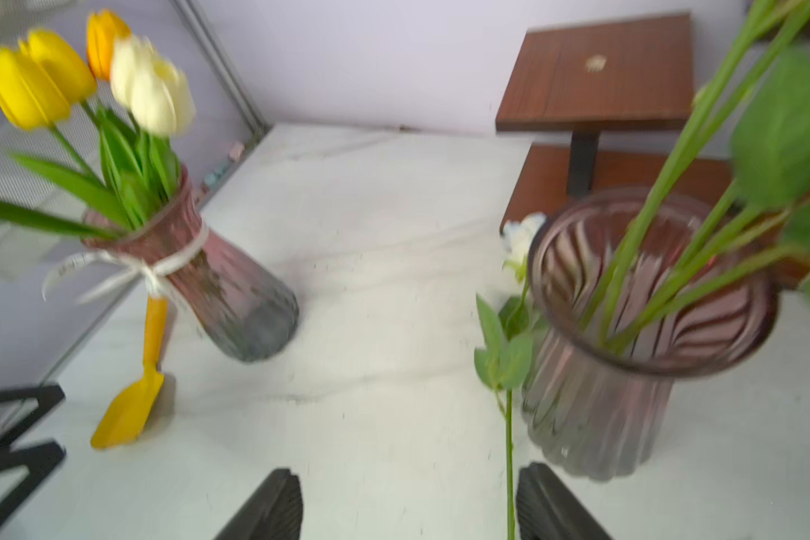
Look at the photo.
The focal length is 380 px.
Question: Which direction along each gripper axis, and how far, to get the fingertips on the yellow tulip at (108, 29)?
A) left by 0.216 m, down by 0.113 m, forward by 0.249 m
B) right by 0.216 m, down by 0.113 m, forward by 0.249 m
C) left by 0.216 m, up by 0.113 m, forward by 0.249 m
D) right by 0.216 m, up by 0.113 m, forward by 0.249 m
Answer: C)

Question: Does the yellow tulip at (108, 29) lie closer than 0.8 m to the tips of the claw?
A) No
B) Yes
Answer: B)

